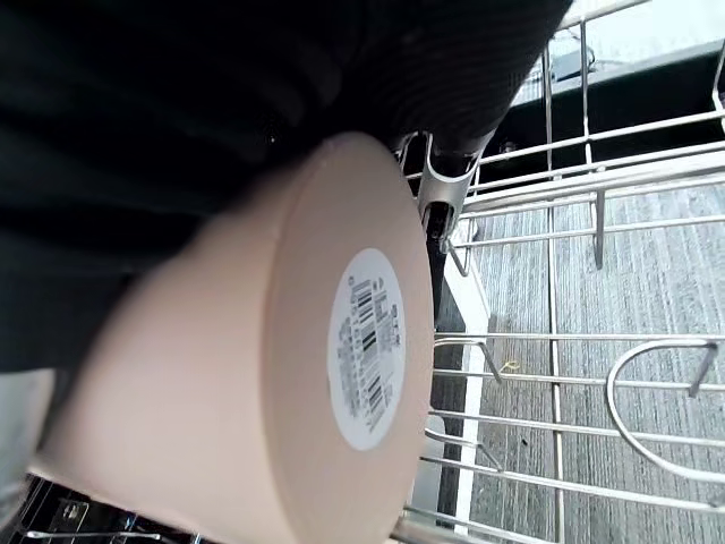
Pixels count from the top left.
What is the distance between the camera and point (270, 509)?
About 61 millimetres from the camera.
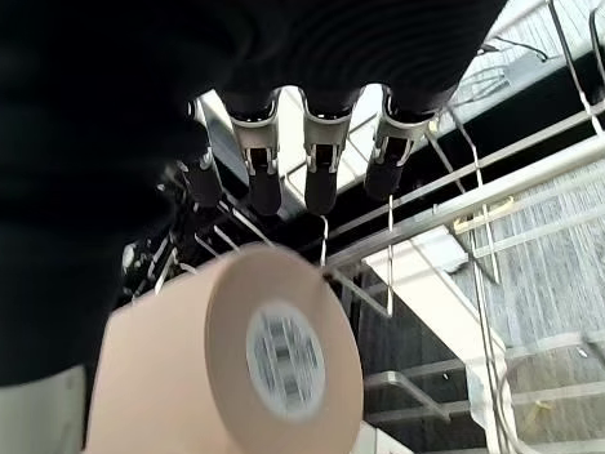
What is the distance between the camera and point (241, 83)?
About 85 millimetres from the camera.
